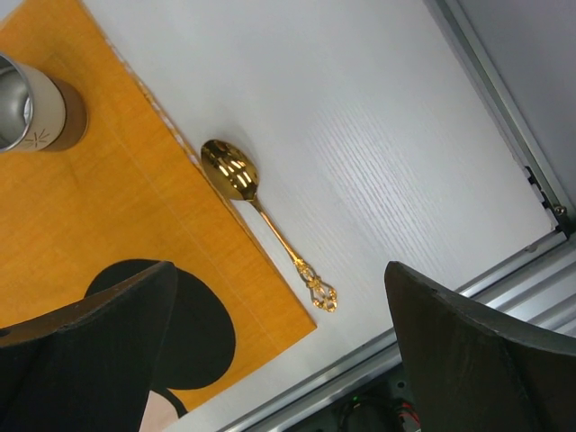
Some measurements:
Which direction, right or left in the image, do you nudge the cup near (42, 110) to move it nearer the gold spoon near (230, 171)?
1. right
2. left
1
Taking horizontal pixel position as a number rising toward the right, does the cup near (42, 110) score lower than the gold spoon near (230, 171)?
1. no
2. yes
2
